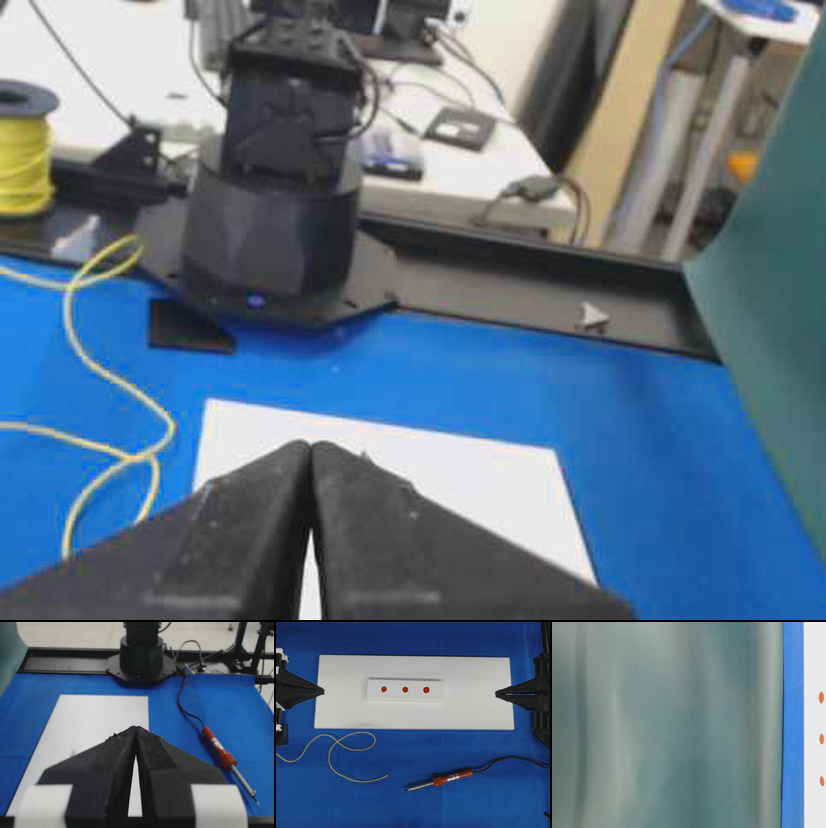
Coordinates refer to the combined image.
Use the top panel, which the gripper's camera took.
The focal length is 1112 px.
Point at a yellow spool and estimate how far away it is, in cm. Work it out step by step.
Location: (8, 147)
Opposite edges: (2, 219), (8, 79)
Apparent span = √((8 - 2)² + (219 - 79)²) = 140 px
True span ≈ 10.6 cm
Depth = focal length × true span / apparent span = 1112 × 10.6 / 140 = 84.2 cm
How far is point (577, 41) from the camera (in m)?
2.26
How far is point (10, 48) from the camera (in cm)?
122.3
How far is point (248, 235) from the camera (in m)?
0.71
